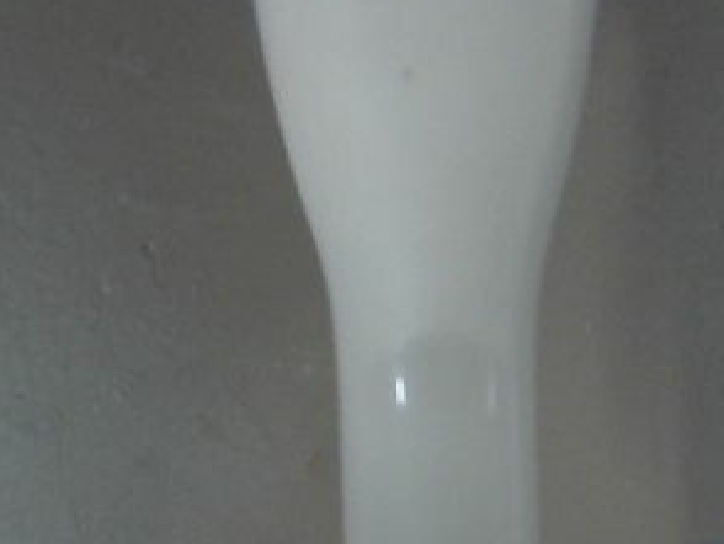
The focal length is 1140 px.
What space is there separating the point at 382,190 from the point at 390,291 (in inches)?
0.44

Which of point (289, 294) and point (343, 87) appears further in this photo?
point (289, 294)

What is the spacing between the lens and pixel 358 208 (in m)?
0.129

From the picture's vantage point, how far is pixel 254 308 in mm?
222

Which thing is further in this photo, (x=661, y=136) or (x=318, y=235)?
(x=661, y=136)

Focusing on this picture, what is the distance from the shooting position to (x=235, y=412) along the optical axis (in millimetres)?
227

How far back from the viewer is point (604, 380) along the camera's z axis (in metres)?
0.225

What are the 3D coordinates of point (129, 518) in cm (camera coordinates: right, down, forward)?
(-4.8, 5.1, 23.2)

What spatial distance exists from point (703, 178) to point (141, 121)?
4.11 inches

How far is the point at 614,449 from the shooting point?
0.750ft

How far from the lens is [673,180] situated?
21.6 centimetres

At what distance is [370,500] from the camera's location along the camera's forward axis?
130 millimetres

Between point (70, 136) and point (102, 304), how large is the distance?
0.032 m

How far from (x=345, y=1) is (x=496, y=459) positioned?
53 millimetres

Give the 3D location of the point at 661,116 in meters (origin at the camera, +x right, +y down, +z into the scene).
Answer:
(0.055, -0.028, 0.214)

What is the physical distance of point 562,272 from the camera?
22.0 centimetres

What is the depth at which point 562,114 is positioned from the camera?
0.130 m

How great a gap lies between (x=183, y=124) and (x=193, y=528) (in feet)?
0.269

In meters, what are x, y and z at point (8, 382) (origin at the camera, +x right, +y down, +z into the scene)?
(-0.070, 0.022, 0.225)

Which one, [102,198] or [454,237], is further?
[102,198]

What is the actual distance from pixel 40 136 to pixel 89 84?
13 mm
